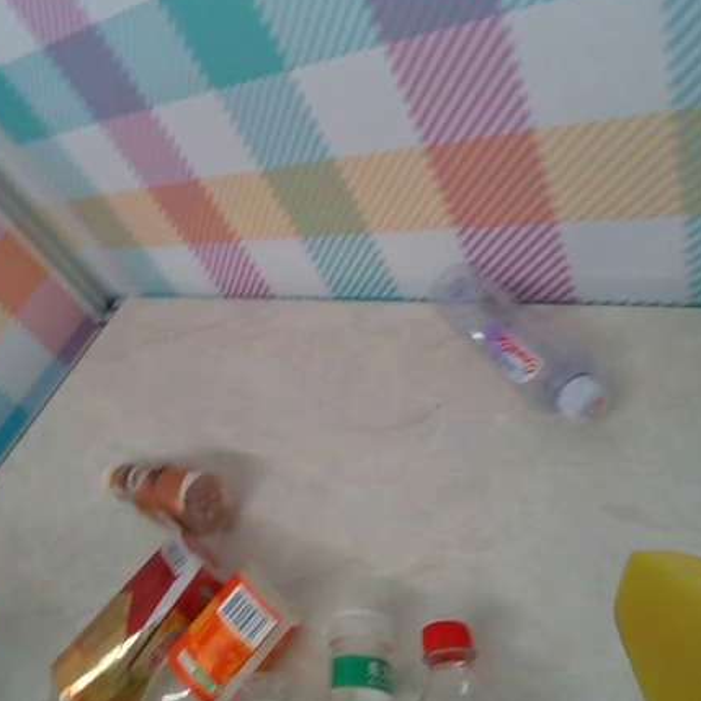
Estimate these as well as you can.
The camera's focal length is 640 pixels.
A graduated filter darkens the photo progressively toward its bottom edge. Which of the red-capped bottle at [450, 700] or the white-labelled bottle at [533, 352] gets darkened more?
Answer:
the red-capped bottle
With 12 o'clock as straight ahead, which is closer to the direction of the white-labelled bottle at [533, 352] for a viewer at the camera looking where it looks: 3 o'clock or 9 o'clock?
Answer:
3 o'clock
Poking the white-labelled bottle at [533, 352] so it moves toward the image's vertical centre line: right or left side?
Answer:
right
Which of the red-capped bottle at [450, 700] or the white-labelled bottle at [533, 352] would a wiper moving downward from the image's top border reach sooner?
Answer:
the white-labelled bottle
